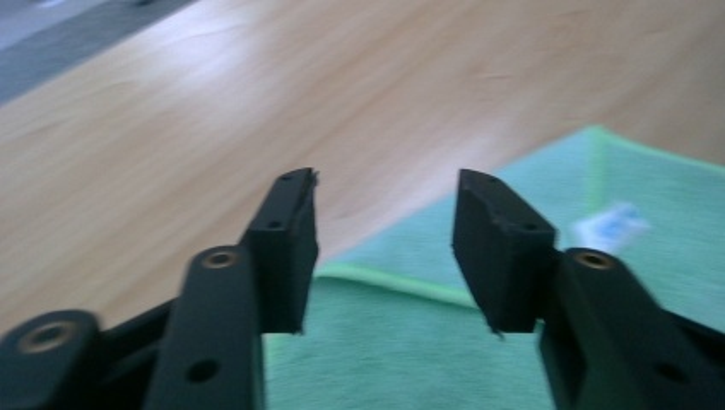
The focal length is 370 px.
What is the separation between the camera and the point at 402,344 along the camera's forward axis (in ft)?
0.58

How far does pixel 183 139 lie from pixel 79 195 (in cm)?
6.5

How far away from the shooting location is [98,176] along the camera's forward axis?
215 millimetres

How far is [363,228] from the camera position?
8.04 inches

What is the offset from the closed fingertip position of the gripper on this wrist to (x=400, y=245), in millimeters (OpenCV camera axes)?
(11, 14, 87)

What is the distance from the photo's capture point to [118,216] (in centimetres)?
20.5

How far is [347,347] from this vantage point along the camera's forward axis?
0.582 ft

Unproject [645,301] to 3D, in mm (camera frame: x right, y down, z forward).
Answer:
(48, 16, 62)

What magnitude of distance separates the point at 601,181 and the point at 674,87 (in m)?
0.10

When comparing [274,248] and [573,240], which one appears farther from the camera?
[573,240]

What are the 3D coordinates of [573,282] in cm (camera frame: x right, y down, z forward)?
(3.9, 1.4, 6.8)

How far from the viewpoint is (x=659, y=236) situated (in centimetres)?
20.5

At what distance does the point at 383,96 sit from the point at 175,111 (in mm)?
135

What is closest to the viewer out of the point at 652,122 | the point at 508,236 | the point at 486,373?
the point at 508,236

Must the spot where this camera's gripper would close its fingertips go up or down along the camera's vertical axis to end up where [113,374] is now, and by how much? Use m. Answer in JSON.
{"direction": "down", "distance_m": 0.020}

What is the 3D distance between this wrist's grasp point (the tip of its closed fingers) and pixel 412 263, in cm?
8.7

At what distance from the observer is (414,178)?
0.22 m

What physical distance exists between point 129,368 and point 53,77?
10.85 inches

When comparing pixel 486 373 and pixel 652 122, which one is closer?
pixel 486 373

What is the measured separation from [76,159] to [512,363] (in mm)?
267

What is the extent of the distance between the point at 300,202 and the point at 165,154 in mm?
170

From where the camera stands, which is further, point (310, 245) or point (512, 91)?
point (512, 91)

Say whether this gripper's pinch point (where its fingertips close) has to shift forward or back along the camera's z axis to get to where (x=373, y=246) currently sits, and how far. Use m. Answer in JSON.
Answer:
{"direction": "forward", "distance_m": 0.086}

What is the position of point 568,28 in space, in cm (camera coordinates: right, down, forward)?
(15.5, -13.3, 27.7)

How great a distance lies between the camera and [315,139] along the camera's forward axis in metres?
0.23

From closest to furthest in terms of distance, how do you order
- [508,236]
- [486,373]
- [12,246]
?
[508,236] → [486,373] → [12,246]

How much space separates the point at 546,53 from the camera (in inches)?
10.42
